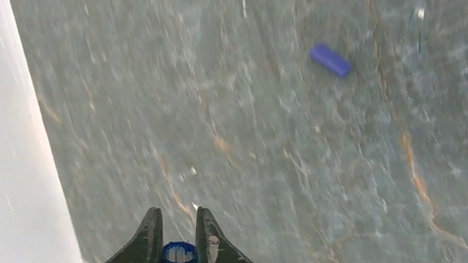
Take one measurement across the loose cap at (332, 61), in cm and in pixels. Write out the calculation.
Physical size ≈ 3.3 cm
Endpoints: (313, 48), (349, 73)
Apparent size = √((349 - 313)² + (73 - 48)²) = 44 px
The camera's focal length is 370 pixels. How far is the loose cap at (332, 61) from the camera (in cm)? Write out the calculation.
Distance = focal length × physical size / apparent size = 370 × 3.3 / 44 = 27.8 cm
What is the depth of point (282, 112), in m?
0.323
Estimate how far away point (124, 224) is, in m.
0.563
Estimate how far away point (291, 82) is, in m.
0.307
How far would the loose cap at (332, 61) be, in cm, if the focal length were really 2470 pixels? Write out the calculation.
Distance = focal length × physical size / apparent size = 2470 × 3.3 / 44 = 185.2 cm
